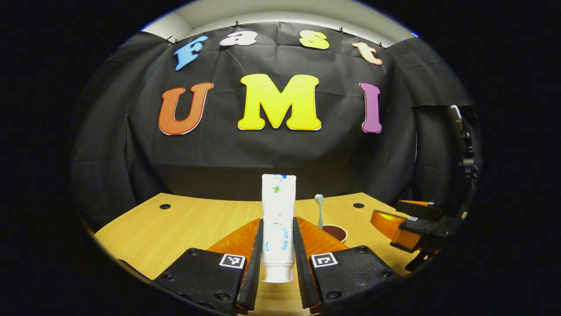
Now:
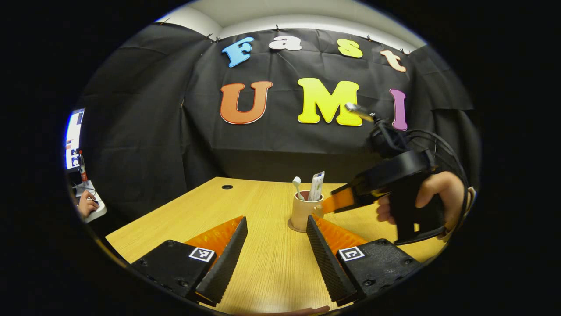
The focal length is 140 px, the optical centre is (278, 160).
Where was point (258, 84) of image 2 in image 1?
[198, 86]
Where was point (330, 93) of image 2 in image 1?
[280, 90]
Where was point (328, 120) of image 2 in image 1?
[275, 125]
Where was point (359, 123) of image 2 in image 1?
[317, 126]
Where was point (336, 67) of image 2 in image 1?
[292, 60]
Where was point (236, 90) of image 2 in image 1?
[176, 95]
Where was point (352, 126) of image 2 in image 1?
[308, 130]
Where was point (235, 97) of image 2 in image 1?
[173, 104]
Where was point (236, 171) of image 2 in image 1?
[177, 189]
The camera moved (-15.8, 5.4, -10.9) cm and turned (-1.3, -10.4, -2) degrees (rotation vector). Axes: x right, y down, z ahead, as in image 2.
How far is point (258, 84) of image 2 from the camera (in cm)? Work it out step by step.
Match in image 1: (198, 86)
Lens distortion: too large to triangulate
Estimated depth ≈ 65.2 cm
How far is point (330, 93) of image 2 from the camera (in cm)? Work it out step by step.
Match in image 1: (280, 90)
Lens distortion: too large to triangulate
Estimated depth ≈ 63.0 cm
